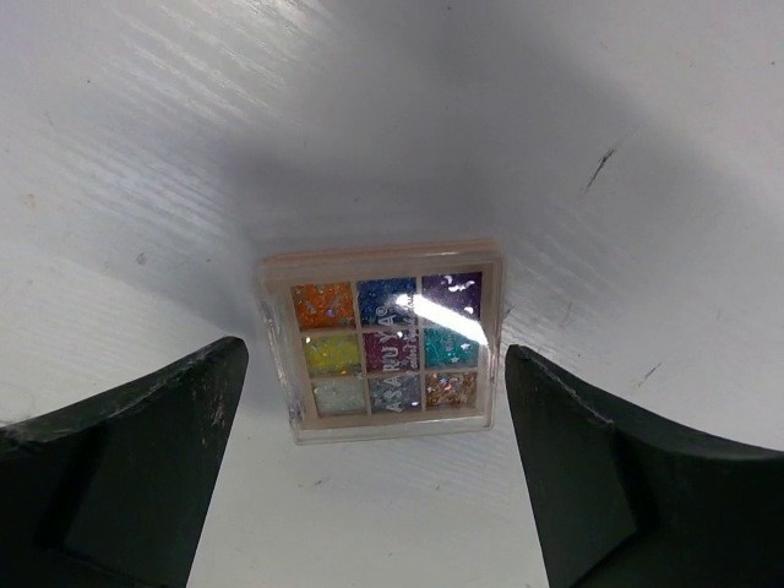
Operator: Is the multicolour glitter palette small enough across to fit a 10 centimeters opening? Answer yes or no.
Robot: Yes.
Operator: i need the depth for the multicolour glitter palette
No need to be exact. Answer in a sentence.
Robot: It's about 16 centimeters away.
